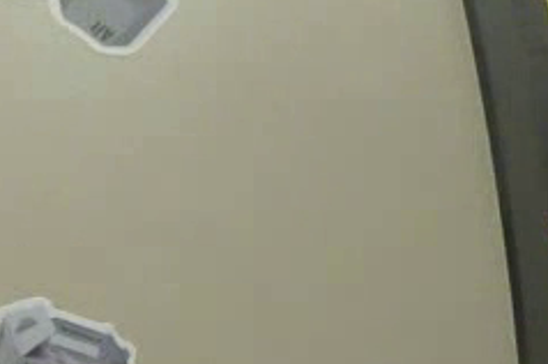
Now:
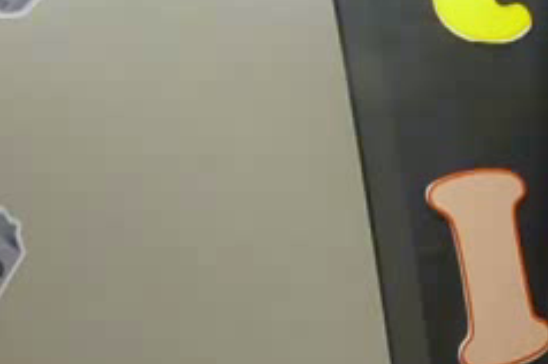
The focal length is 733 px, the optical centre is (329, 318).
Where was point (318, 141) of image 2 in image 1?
[469, 241]
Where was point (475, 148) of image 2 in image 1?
out of view
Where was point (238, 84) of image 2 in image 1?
[378, 173]
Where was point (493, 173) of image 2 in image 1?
out of view
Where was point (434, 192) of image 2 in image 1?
out of view
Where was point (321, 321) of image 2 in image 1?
out of view
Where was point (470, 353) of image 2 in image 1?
out of view
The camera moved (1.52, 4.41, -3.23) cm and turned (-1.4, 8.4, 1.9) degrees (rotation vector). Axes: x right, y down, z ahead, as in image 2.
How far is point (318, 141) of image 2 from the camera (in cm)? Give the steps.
Same point in image 1: (469, 241)
Lens distortion: too large to triangulate
Depth ~ 29.5 cm
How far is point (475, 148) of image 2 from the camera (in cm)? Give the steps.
Same point in image 1: out of view, so can't triangulate
Depth ~ 102.6 cm
